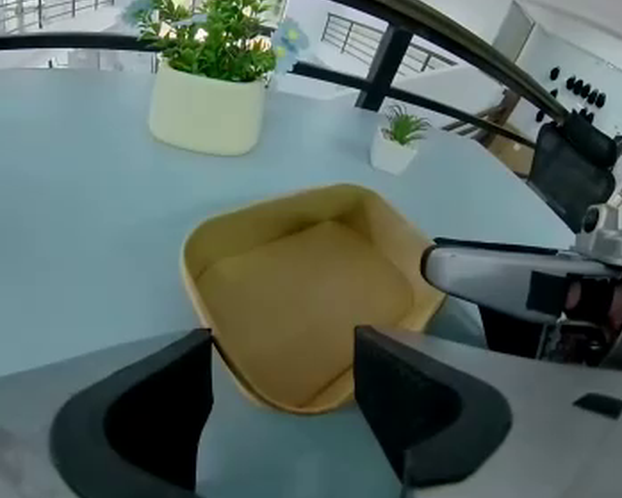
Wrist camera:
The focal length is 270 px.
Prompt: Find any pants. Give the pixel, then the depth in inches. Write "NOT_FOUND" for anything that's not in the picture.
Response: NOT_FOUND

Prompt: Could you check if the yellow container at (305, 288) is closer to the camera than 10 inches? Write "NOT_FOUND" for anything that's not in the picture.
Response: yes

